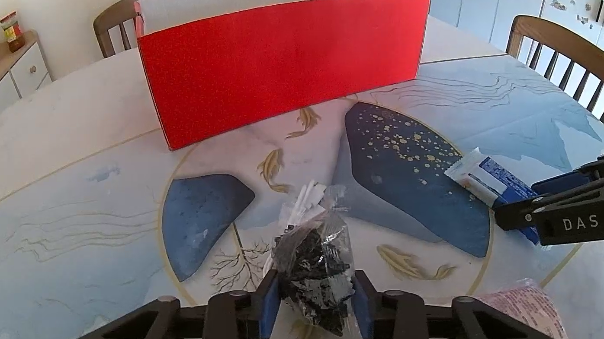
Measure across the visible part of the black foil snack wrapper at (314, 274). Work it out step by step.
Actual size ≈ 5.0 cm
Edge pixels: (306, 222), (324, 329)
Size in pixels = √((324 − 306)² + (329 − 222)²) = 109 px
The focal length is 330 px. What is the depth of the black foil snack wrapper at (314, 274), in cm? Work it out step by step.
Depth = focal length × actual size / size in pixels = 330 × 5.0 / 109 = 15.1 cm
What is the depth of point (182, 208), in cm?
22.0
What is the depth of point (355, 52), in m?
0.281
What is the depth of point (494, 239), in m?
0.200
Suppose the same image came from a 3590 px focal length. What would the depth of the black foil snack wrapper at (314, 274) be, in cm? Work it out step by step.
Depth = focal length × actual size / size in pixels = 3590 × 5.0 / 109 = 164.7 cm
